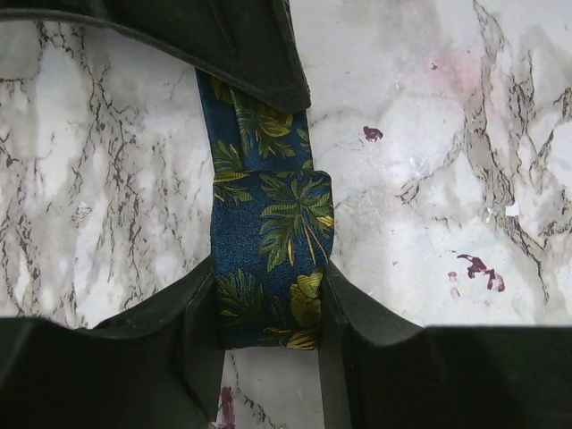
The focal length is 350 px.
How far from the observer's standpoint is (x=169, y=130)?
0.167m

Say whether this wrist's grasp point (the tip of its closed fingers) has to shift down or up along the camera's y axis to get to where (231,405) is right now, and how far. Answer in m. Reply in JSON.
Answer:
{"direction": "down", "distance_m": 0.061}

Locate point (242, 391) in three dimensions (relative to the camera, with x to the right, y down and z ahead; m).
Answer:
(-0.020, 0.074, 0.149)

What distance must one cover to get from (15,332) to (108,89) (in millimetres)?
164

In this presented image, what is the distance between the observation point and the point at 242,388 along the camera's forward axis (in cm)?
15.0

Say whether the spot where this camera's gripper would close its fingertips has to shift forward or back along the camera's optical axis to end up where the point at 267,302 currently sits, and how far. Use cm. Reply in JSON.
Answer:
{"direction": "back", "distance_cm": 3.8}

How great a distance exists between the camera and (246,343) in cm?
11.8

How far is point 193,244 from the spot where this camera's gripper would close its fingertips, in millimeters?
39

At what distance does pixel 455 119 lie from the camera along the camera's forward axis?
17.4 cm

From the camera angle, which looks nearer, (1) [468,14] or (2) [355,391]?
(2) [355,391]

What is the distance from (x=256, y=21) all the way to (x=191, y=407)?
0.427ft

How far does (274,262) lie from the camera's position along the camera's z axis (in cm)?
11.1

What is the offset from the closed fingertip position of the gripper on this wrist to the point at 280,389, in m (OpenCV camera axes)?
(0.003, 0.055, 0.001)

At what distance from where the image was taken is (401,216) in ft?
0.540

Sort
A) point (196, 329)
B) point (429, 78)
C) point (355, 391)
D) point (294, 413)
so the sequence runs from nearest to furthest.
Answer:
point (355, 391) → point (196, 329) → point (294, 413) → point (429, 78)

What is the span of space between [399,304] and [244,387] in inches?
3.04

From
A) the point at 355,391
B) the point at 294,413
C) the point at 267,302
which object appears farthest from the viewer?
the point at 294,413

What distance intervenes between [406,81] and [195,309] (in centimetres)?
15.2

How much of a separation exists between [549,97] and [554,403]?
0.200 meters

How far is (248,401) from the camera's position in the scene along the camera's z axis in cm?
14.9

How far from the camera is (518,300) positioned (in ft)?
0.526

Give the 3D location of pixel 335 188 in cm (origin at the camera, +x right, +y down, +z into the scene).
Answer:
(2.2, -1.4, 16.6)

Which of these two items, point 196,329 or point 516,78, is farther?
point 516,78

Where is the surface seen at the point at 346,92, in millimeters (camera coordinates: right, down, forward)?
(29, -63, 174)

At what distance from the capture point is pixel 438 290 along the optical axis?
0.524 feet

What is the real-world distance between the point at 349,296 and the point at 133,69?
0.503 ft

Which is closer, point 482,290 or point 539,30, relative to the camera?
point 482,290
